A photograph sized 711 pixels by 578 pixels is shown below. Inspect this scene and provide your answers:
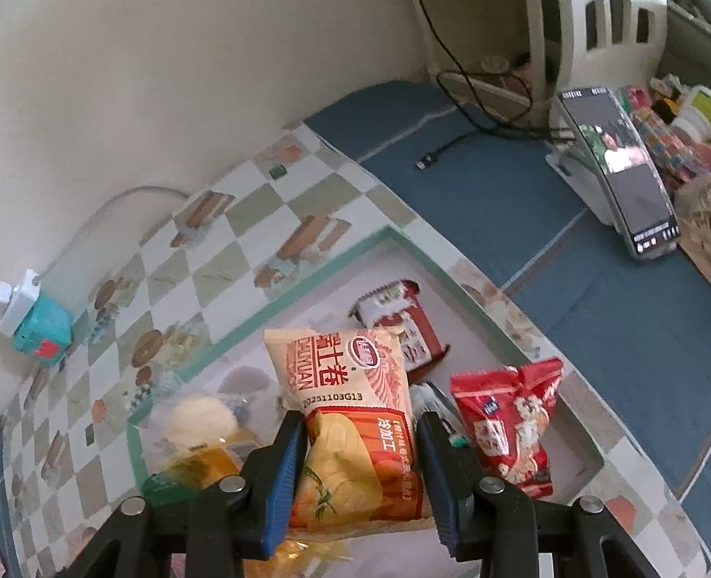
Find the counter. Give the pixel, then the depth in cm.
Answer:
(629, 327), 19.3 cm

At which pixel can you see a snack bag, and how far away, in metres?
(352, 428), 0.096 metres

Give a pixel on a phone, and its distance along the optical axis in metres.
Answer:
[624,170], 0.211 metres

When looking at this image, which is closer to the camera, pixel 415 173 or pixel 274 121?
pixel 415 173

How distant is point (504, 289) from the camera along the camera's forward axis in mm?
239

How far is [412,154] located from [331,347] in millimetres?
301

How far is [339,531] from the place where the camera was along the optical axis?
85 millimetres

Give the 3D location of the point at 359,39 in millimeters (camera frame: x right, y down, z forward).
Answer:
(6, -381, 417)

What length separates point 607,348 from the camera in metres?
0.192

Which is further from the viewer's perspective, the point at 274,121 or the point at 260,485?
the point at 274,121

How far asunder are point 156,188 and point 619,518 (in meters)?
0.600

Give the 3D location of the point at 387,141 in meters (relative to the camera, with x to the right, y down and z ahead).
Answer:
(0.037, -0.175, 0.376)

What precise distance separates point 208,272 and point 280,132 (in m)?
0.242

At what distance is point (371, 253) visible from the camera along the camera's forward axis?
0.274 m

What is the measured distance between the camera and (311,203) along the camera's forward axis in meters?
0.347

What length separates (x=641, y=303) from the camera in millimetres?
199

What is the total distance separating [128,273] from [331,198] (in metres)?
0.304

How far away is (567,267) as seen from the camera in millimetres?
233

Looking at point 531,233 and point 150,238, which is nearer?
point 531,233

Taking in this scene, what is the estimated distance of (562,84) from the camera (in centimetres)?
25.2

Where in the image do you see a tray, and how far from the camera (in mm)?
(296, 293), 262 mm
